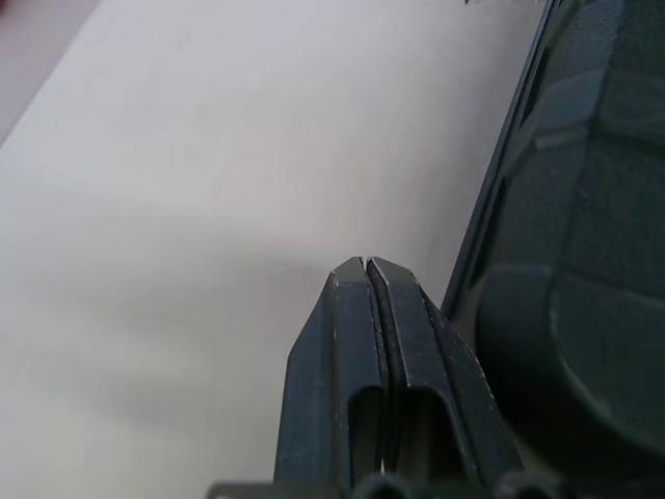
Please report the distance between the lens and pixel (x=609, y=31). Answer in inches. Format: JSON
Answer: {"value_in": 3.3}
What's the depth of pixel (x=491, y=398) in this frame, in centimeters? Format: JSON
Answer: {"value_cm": 6.2}
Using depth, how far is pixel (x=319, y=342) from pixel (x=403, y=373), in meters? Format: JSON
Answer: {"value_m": 0.014}
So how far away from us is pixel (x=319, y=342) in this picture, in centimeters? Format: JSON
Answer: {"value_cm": 6.7}
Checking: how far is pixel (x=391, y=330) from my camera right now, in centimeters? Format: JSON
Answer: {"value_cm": 6.8}
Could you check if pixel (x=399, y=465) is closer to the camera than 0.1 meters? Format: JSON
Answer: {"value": true}
